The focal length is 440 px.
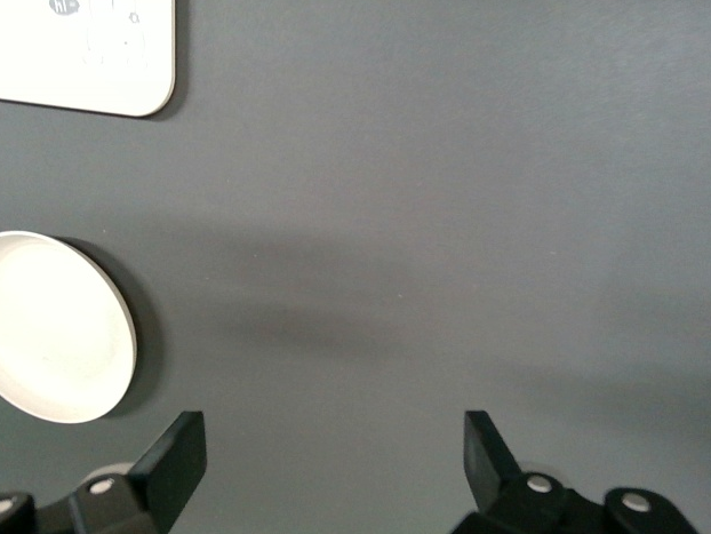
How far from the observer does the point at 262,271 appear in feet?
1.289

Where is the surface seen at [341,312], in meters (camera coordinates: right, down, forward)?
(-0.013, 0.040, 0.389)

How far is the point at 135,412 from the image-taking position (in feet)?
1.522

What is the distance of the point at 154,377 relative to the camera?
447 mm

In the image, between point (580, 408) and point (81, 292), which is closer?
point (580, 408)

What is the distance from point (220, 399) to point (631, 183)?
1.331ft

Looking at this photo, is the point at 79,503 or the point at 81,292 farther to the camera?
the point at 81,292

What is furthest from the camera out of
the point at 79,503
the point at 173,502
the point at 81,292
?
the point at 81,292

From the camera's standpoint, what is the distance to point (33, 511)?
0.105m

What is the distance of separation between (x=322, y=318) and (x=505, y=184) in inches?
7.44

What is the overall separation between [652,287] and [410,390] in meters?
0.211

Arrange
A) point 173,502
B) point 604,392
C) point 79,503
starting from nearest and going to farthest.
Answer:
point 79,503 < point 173,502 < point 604,392

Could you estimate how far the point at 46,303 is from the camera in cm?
44.0

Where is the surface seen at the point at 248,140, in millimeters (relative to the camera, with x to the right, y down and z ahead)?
(-88, -104, 364)

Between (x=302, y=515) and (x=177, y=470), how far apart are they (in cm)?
38.5

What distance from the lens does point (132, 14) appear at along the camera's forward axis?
0.351 metres

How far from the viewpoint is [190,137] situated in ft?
1.223

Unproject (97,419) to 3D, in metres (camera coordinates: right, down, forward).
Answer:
(-0.281, 0.166, 0.476)

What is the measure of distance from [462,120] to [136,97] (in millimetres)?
266

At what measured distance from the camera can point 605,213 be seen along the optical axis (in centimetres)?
32.8

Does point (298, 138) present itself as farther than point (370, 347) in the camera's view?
No

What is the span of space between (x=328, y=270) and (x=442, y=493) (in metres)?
0.243

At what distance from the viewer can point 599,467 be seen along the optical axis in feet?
1.259
